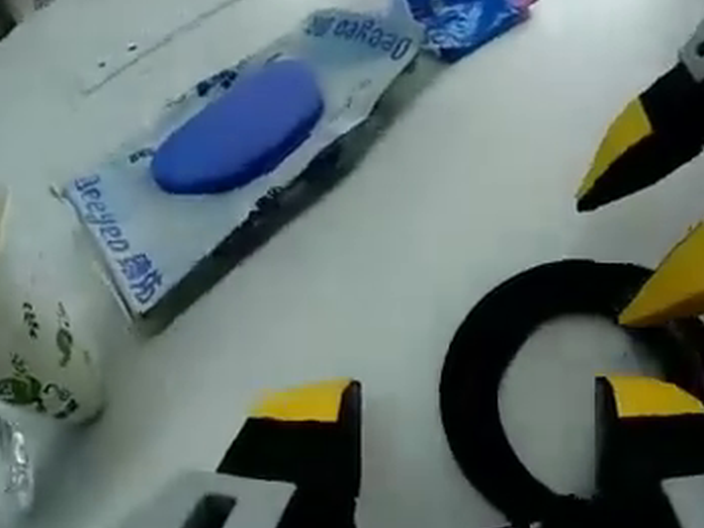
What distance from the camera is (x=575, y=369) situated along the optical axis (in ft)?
0.442

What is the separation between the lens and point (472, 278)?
0.533ft

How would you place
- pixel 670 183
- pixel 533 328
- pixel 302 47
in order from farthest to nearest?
pixel 302 47 → pixel 670 183 → pixel 533 328

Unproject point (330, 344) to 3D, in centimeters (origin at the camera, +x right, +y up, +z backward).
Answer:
(-0.9, -3.0, -15.9)

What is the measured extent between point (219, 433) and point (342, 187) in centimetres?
12.2

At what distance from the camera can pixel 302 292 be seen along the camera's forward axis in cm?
17.2

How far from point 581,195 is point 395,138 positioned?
102mm

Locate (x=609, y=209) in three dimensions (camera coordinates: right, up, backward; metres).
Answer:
(0.116, 0.023, -0.166)

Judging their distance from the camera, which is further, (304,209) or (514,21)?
(514,21)

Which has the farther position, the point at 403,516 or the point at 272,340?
the point at 272,340

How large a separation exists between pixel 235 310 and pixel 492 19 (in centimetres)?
25.4

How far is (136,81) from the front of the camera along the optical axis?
292mm

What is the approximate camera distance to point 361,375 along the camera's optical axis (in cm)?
15.1

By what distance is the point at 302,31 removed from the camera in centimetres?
25.7

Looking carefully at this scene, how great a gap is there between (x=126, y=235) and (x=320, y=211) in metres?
0.099

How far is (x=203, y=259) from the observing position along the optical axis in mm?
176

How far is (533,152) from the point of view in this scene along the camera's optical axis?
0.628 feet

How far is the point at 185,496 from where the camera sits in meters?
0.069

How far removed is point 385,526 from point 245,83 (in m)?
0.236

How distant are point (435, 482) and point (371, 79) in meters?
0.192

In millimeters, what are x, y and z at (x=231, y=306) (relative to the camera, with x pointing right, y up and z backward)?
(-51, -19, -174)

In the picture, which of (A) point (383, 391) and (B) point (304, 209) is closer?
(A) point (383, 391)

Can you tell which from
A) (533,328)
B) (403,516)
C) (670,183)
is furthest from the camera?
(670,183)
